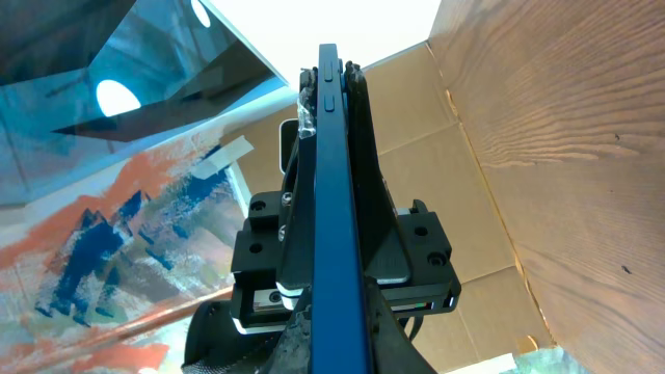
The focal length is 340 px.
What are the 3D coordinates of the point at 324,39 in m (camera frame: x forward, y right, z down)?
(0.654, -0.009, -0.283)

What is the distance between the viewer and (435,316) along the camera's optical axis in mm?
869

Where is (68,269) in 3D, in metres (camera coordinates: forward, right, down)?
(0.936, -0.734, 0.236)

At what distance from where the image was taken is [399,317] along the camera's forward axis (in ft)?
0.47

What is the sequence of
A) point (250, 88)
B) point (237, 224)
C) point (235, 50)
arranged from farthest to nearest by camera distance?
point (237, 224) > point (250, 88) > point (235, 50)

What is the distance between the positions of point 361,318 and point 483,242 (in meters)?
0.87

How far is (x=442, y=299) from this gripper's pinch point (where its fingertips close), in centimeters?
6.7

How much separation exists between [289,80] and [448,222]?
0.53 m

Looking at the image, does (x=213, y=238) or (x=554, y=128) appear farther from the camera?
(x=213, y=238)

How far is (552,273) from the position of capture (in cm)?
65.1

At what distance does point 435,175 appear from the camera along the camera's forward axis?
859 millimetres

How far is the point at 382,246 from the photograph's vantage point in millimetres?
124

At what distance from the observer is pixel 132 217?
0.92m

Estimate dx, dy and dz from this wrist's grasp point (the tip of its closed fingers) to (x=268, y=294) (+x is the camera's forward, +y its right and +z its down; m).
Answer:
(0.055, -0.027, 0.014)

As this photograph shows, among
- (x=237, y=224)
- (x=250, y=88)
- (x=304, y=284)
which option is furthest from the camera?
(x=237, y=224)

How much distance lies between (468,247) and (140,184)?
88.3 centimetres

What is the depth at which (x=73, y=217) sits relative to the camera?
93.5cm

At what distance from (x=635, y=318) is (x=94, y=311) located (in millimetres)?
1180

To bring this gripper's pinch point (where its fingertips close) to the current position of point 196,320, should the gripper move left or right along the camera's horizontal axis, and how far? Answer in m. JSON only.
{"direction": "left", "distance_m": 0.085}

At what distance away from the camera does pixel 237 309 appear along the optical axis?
14.6 cm

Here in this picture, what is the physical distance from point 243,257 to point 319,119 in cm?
8.2

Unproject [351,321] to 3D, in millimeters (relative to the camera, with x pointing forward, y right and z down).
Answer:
(69, 5, 28)

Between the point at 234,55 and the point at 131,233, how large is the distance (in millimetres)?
584

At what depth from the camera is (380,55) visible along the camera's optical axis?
0.83 m

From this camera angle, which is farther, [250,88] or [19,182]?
[19,182]

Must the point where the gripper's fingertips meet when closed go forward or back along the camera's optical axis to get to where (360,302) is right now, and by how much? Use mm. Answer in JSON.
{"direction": "back", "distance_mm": 23}
